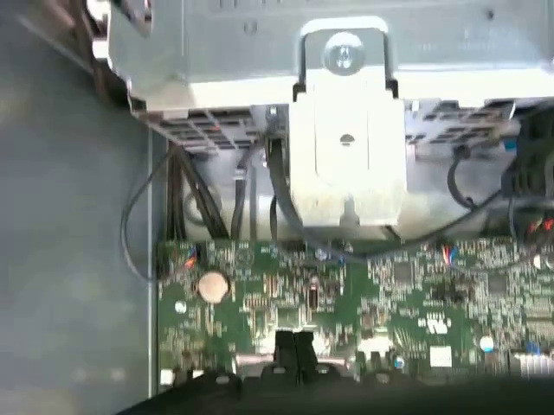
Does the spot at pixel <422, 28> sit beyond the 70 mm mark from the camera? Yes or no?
yes
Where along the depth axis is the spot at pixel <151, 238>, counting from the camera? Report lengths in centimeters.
Roughly 23 cm.
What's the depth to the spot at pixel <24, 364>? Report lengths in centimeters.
Around 12 cm.
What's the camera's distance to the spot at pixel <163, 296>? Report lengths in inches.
Somewhere near 9 in.
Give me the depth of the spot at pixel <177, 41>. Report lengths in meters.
Estimated at 0.14 m.
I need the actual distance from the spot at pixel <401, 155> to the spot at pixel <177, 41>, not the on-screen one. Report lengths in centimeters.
About 11 cm apart.
